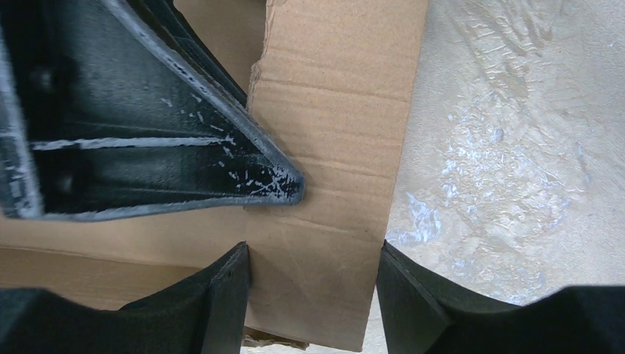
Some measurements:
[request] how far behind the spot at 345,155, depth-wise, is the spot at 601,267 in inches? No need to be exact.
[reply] 3
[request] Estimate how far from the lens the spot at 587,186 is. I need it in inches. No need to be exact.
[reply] 7
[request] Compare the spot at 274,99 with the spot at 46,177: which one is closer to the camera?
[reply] spot at 46,177
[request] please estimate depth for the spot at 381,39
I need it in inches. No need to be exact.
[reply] 5
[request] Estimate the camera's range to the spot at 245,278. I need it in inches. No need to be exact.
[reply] 5
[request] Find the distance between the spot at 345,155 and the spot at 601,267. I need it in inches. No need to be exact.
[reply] 7
